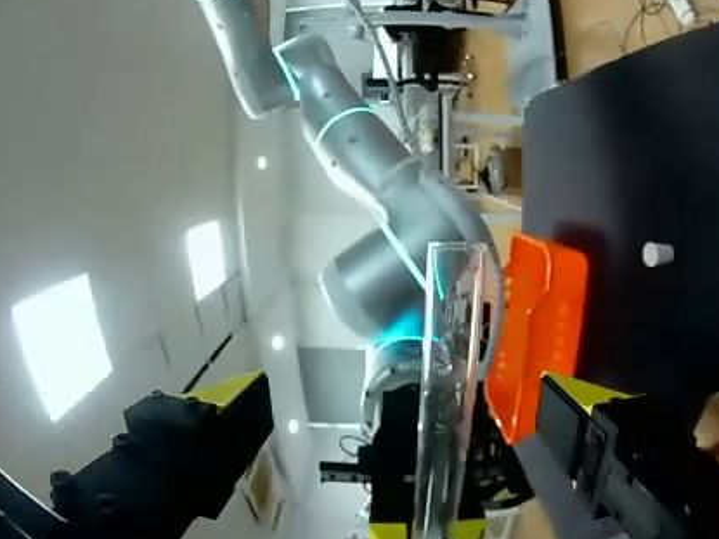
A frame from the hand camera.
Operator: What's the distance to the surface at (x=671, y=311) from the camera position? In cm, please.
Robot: 24.5 cm
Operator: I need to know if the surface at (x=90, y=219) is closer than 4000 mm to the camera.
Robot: yep
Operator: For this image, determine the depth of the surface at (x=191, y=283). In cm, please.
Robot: 291.9 cm
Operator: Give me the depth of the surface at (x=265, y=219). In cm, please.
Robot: 457.1 cm
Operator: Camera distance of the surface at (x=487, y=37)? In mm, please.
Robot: 2829 mm
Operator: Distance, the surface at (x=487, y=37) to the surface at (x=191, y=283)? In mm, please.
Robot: 3501 mm
